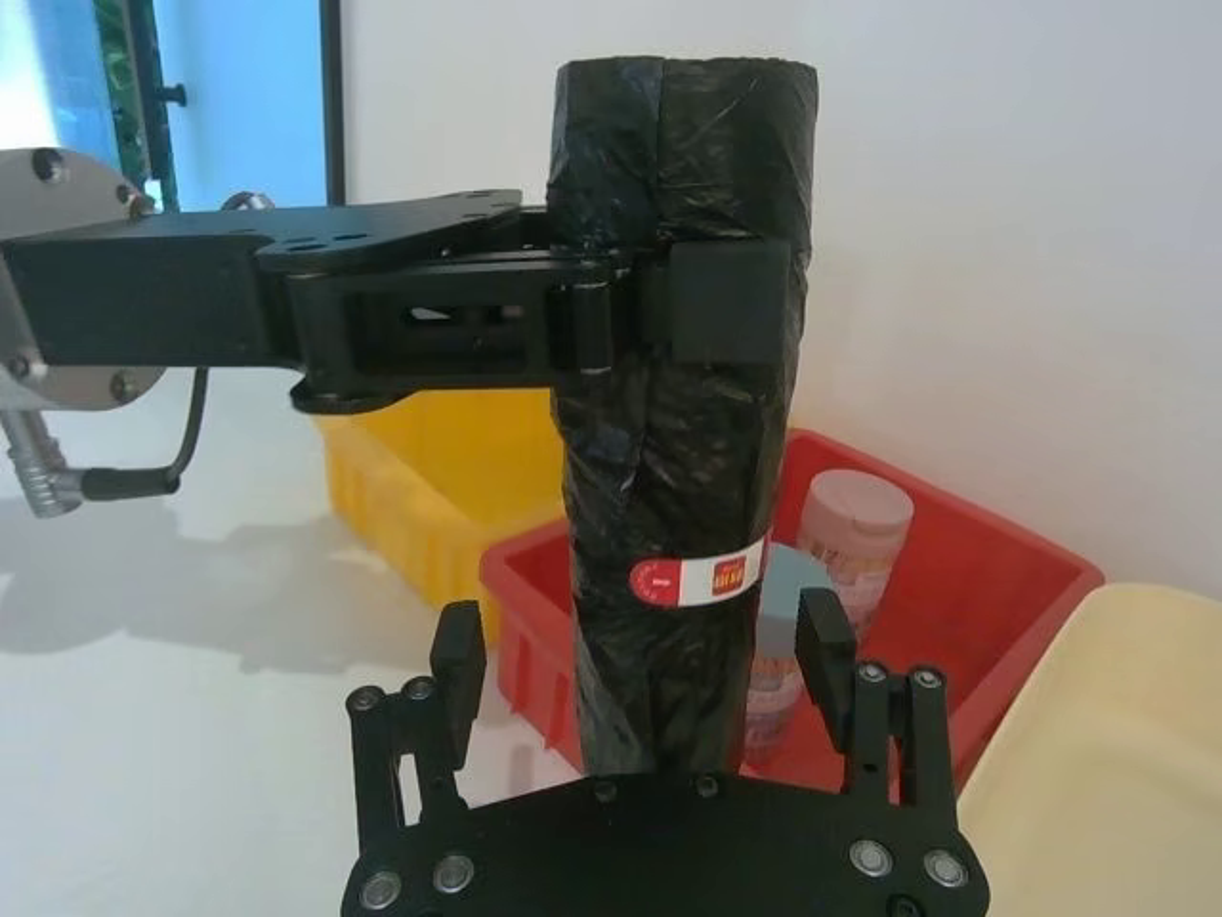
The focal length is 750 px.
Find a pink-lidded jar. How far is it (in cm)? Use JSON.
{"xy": [848, 535], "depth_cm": 34.2}
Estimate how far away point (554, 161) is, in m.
0.118
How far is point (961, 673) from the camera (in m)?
0.371
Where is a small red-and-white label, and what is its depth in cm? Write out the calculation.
Pixel: (697, 574)
Edge pixels: (632, 591), (763, 566)
Size in pixels = sqrt((763 - 632)^2 + (591 - 566)^2) = 133 px
True size: about 2.6 cm
Distance = focal length * true size / size in pixels = 750 * 2.6 / 133 = 14.7 cm
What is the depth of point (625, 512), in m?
0.132
